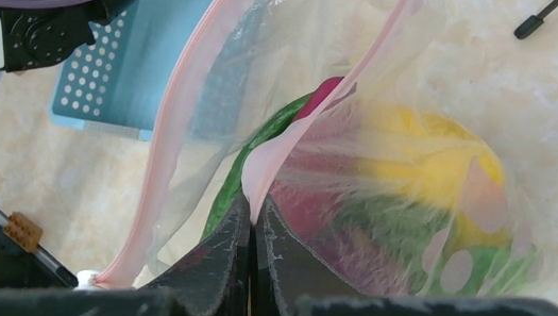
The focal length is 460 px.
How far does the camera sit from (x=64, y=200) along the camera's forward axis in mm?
600

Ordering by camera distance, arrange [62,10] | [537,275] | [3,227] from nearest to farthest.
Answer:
[537,275] → [62,10] → [3,227]

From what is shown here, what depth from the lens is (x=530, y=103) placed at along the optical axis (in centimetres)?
38.1

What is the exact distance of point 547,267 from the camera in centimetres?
35.7

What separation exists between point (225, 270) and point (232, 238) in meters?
0.019

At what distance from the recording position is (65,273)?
574 millimetres

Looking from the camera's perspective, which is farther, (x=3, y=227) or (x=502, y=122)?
(x=3, y=227)

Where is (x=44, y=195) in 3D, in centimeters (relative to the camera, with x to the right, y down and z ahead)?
(-32.0, 5.1, 61.8)

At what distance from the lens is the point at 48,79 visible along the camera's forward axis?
0.660 meters

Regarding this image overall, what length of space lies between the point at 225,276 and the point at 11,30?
0.373 metres

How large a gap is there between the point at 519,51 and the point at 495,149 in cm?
8.7

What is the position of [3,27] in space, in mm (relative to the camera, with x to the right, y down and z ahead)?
(-223, -106, 359)

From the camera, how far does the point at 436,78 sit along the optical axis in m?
0.417

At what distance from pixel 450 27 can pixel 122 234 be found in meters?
0.421

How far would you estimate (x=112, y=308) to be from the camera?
33mm

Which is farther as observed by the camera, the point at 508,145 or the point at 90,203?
the point at 90,203

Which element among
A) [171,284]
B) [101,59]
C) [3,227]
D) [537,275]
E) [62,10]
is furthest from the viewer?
[3,227]

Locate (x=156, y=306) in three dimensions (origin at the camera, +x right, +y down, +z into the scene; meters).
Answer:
(-0.009, 0.011, 0.034)

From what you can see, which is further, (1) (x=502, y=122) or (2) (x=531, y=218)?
(1) (x=502, y=122)

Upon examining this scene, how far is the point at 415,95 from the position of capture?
423mm

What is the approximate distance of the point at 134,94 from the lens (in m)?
0.574

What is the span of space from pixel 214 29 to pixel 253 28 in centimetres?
1.8

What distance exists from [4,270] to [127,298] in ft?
2.061
